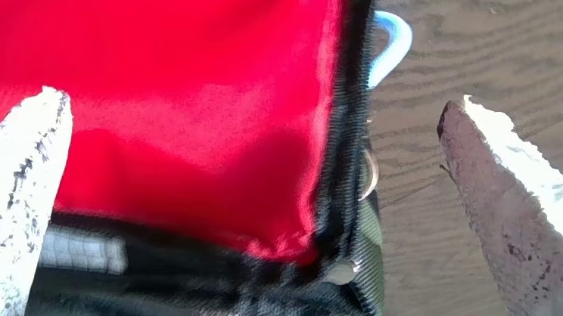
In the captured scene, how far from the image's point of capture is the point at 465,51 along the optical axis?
26.7cm

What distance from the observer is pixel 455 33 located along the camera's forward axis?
261 millimetres

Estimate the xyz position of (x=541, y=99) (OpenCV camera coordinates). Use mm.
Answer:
(139, -32, 283)

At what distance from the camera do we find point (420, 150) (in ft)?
1.045

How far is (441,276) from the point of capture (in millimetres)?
410

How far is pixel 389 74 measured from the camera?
282mm

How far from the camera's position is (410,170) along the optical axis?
331 millimetres

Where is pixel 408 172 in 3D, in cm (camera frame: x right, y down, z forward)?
(8.1, 0.9, 33.3)

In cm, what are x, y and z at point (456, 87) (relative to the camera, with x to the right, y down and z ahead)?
(9.5, -3.9, 28.3)

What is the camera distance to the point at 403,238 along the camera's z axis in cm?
38.1

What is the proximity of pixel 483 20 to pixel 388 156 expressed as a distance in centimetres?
10.2

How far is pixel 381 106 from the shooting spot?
0.298 metres

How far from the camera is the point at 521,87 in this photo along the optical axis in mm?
279
